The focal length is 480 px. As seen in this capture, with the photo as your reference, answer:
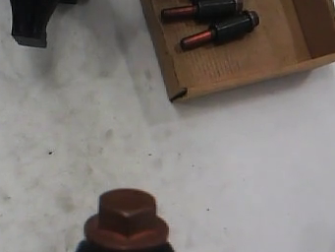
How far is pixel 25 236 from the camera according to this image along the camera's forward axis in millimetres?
363

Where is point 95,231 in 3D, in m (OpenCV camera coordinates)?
(-0.017, 0.025, 0.111)

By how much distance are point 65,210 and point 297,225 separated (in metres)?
0.204

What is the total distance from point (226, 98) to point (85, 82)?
0.127m

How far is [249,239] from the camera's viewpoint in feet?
1.367

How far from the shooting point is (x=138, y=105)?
411 mm

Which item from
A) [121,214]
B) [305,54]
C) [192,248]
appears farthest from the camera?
[305,54]

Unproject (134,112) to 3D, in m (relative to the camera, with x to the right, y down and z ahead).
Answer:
(-0.028, -0.011, 0.408)

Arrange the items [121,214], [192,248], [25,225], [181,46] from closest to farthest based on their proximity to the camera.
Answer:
[121,214], [25,225], [192,248], [181,46]

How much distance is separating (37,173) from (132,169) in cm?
7.8

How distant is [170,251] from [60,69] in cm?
31.2

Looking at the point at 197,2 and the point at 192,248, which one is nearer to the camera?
the point at 192,248

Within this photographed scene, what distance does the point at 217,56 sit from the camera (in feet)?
1.440

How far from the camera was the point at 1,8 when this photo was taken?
0.392m

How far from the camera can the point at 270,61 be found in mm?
454

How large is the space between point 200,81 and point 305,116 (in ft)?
0.350

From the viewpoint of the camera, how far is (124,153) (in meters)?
0.399

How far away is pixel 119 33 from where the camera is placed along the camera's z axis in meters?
0.418

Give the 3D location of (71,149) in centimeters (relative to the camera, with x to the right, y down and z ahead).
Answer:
(-7.9, 1.9, 38.7)

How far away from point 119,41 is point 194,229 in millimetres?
173

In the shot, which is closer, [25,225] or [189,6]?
[25,225]

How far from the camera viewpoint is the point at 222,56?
17.34 inches

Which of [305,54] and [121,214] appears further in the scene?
[305,54]
